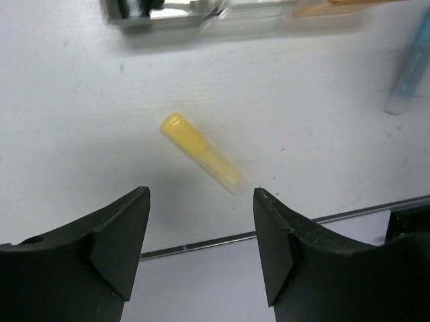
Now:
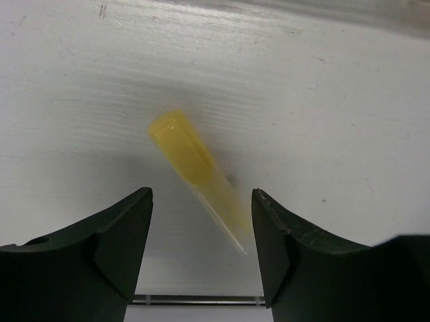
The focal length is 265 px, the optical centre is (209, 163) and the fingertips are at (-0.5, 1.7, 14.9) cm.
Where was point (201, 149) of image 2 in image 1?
[196, 135]
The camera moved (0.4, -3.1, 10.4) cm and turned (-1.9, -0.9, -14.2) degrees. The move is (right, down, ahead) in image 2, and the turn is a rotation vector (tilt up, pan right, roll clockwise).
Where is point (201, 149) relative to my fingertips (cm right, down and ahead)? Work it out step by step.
Match in image 1: (196, 135)
Lens distortion: small
Corrected for the turn = (196, 135) rotated by (1.9, 0.9, 14.2) degrees = (208, 124)
Disparity in y = 124 - 149 = -25 px
Pixels from centre = 124 - 163 = -39 px
Depth = (focal length * move down - pixels from centre * move ahead) / disparity = (265 * (-3.1) - (-39) * 10.4) / (-25) = (-821.5 - (-405.6)) / (-25) = -415.9 / (-25) = 16.6 cm
Right of the camera = (x - centre x) * depth / focal length = (201 - 209) * 16.6 / 265 = -0.5 cm
Down from the camera = (y - centre y) * depth / focal length = (149 - 163) * 16.6 / 265 = -0.9 cm
Offset = (right, down, depth) - fingertips = (-0.5, -0.9, 16.6) - (-0.5, 1.7, 14.9) = (0.0, -2.6, 1.7) cm
Is that point where the fingertips would close? no
